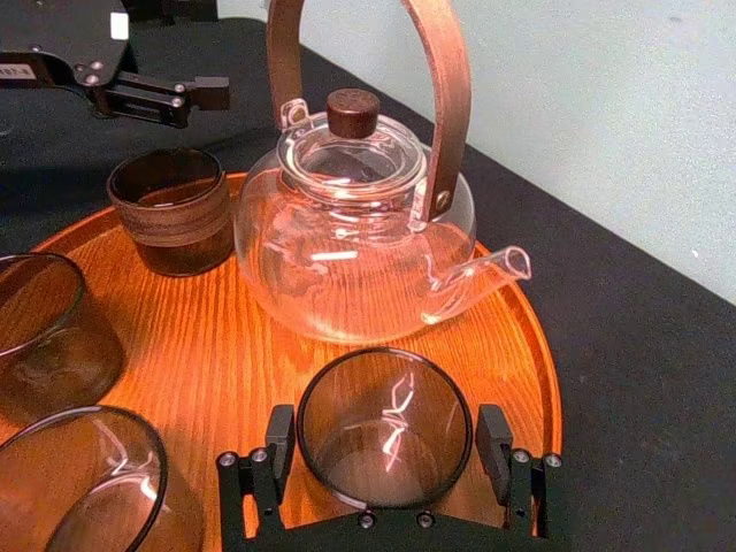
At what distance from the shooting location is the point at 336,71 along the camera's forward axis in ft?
1.893

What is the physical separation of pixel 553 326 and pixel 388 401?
0.139 metres

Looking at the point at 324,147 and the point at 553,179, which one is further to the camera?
the point at 553,179

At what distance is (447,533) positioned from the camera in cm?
12.2

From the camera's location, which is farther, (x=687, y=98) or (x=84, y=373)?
(x=687, y=98)

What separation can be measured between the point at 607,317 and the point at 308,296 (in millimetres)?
194

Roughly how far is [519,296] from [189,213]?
0.209m

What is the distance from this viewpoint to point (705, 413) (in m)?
0.245

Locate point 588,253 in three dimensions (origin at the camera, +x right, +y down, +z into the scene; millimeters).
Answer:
(162, -22, 337)

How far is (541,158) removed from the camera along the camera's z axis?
0.392 m

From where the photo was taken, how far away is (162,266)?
296 millimetres

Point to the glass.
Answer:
[385, 429]

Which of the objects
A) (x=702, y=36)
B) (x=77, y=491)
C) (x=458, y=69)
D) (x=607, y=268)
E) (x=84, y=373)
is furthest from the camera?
(x=607, y=268)

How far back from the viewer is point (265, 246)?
0.245m

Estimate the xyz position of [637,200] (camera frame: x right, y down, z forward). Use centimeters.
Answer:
(20.1, -6.2, 33.8)

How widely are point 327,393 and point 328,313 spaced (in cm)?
6.4

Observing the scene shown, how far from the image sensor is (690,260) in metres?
0.323

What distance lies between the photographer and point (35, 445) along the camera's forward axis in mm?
167
